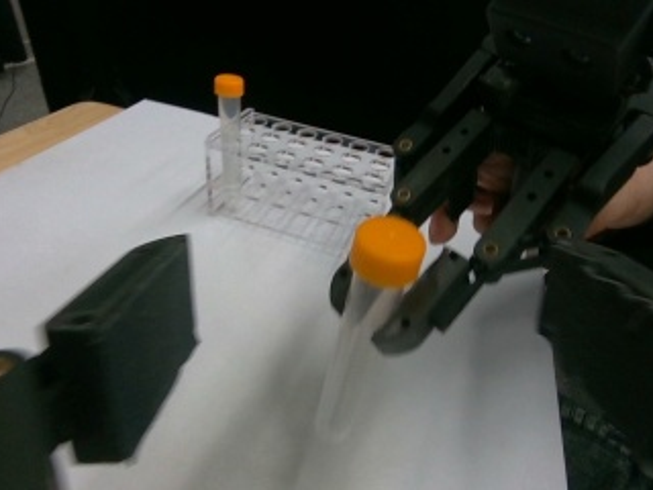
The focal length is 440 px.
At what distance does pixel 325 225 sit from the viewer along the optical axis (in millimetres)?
398

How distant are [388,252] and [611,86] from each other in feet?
0.305

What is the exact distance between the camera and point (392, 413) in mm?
262

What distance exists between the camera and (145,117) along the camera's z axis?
540 millimetres

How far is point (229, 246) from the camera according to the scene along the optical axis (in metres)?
0.367

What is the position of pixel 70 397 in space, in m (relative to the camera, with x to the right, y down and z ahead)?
(-0.037, 0.022, 0.063)

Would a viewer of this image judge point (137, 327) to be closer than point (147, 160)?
Yes

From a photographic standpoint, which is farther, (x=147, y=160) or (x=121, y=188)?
(x=147, y=160)

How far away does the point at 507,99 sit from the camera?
0.165m

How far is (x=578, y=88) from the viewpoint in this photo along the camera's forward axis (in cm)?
15.3

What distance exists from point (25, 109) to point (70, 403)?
224.5cm

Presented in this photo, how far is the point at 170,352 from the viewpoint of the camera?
81 millimetres

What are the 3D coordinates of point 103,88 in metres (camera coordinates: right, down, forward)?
(-0.705, -0.493, 1.385)

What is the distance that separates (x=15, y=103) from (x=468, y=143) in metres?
2.274

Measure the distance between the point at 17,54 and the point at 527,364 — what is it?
269.2 cm

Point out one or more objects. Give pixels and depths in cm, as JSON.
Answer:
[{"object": "tube", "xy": [374, 297], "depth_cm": 13.3}]

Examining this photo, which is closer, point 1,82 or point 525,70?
point 525,70

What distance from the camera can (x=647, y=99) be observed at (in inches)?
5.95
